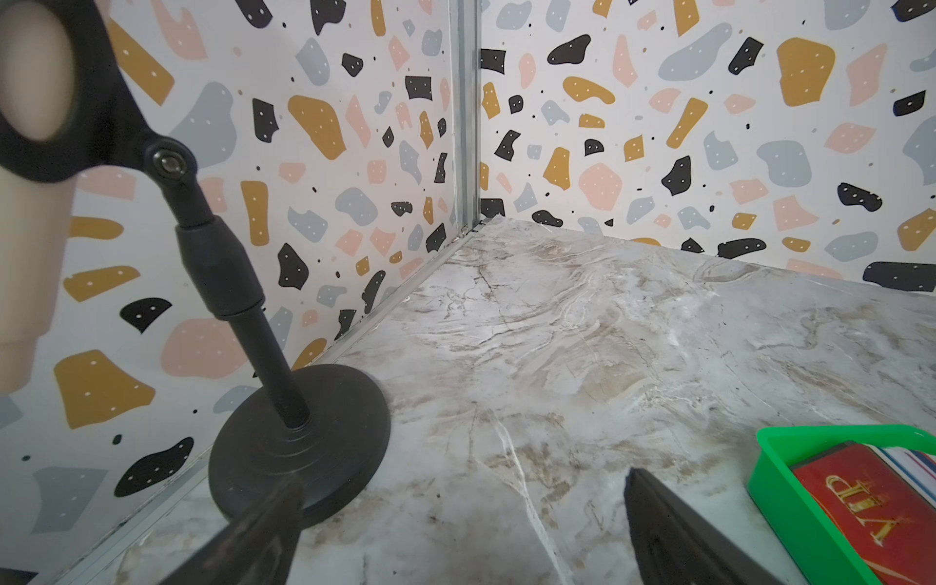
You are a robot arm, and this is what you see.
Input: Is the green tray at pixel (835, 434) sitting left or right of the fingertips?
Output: Right.
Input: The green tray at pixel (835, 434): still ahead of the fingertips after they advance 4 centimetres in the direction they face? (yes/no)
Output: Yes.
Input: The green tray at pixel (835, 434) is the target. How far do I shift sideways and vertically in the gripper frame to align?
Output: Right 21.4 centimetres and down 5.9 centimetres.
